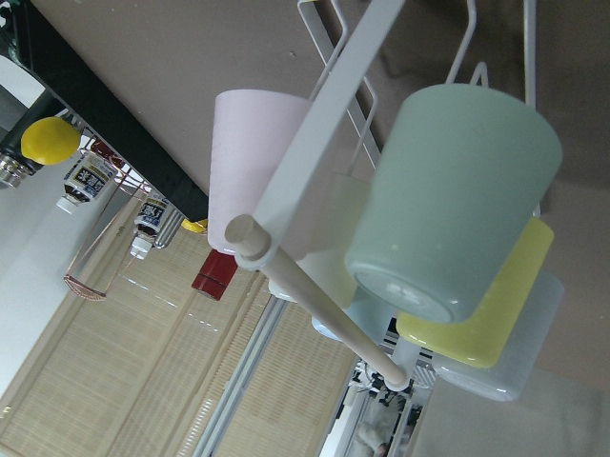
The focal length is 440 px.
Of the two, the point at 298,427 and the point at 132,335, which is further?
the point at 132,335

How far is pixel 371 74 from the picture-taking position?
313mm

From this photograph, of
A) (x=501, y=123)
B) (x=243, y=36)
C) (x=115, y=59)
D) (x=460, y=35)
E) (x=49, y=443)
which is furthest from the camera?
(x=49, y=443)

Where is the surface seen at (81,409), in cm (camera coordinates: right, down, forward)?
(-80.2, 64.1, 158.2)

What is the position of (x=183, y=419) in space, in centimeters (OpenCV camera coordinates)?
(-38.8, 60.0, 141.0)

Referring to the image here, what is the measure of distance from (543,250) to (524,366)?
81 millimetres

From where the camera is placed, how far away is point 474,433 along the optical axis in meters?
1.123

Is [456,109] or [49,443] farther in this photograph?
[49,443]

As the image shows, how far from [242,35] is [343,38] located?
0.102 m

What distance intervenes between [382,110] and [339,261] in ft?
0.442

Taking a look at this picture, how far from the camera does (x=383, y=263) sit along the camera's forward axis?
0.167 meters

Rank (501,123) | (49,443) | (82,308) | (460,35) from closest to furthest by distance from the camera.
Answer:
(501,123) < (460,35) < (49,443) < (82,308)

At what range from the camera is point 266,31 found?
32.2 centimetres

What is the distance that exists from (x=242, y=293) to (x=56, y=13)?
1151mm

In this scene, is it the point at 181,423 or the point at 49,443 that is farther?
the point at 49,443

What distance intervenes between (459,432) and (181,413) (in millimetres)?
847

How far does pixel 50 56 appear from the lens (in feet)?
1.541

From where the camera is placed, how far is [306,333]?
1.392 meters

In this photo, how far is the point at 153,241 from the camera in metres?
0.762

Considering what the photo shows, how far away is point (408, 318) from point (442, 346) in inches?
0.92

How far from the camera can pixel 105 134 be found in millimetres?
549

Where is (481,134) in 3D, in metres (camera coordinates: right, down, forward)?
(0.067, -0.037, 0.169)

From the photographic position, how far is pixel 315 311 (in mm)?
224
